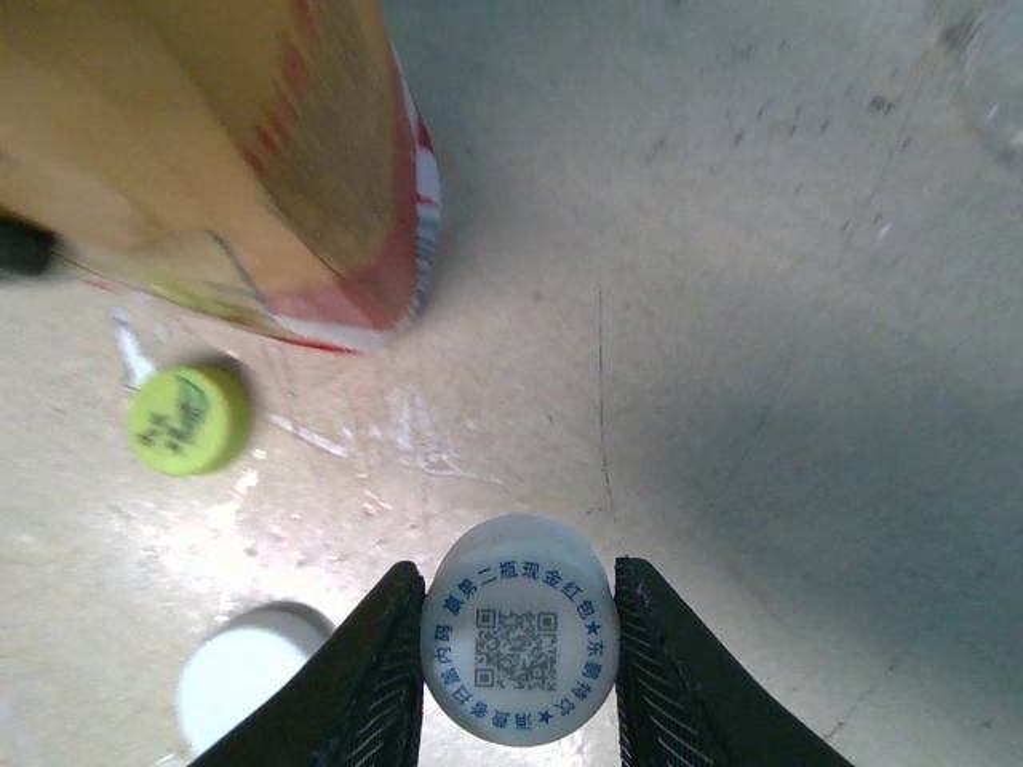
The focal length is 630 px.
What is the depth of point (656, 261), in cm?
16.8
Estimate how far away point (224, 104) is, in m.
0.06
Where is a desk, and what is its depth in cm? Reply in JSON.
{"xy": [768, 320], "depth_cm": 16.5}
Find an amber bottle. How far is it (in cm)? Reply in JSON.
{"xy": [240, 160], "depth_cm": 6.8}
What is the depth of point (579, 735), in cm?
16.3
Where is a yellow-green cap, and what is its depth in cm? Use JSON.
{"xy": [189, 419], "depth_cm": 16.4}
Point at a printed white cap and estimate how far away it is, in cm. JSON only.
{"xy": [520, 652], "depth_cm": 8.7}
